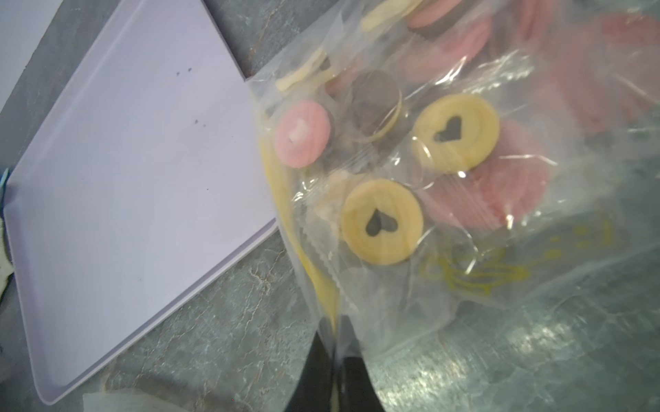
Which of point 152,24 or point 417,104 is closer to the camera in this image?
point 417,104

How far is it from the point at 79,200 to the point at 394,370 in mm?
346

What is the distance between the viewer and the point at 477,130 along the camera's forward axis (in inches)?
4.37

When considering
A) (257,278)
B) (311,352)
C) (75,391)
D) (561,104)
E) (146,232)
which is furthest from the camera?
(75,391)

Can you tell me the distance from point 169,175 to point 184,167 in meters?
0.019

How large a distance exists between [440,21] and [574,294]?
139 millimetres

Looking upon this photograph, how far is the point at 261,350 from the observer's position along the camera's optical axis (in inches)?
6.47

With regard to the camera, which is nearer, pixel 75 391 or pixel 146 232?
pixel 146 232

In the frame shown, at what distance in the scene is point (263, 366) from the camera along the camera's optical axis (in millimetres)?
163

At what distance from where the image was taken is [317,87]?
0.486 feet

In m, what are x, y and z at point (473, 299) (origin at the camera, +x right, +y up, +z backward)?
(0.073, -0.048, -0.119)

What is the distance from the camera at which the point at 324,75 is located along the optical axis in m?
0.147

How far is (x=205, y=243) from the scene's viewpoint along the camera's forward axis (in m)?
0.183

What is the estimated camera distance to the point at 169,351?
197 mm

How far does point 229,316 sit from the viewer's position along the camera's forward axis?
6.91 inches

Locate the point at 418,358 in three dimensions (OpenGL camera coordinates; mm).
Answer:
(48, -82, -127)

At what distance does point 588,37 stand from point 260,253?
0.670 ft
